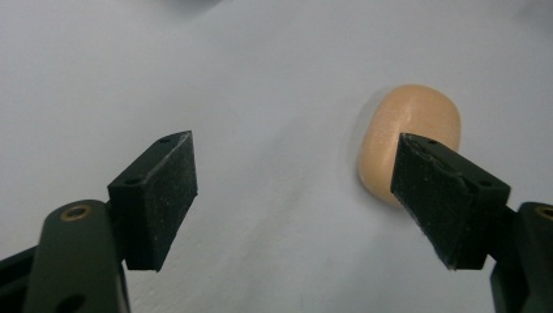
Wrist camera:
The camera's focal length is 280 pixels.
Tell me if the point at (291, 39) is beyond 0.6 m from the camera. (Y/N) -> N
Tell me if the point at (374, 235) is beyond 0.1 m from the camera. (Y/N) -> Y
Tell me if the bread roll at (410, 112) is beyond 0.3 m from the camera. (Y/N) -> N
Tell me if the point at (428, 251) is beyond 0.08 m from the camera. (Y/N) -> Y
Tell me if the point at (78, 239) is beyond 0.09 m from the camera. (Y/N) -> N
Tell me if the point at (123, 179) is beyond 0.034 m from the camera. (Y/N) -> Y
